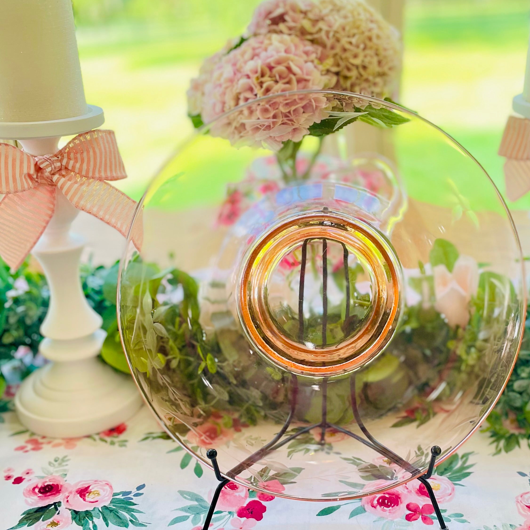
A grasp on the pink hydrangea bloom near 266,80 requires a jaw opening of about 108 millimeters.
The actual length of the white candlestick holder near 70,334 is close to 280 millimeters.
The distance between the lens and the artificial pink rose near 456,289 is 909 millimeters.
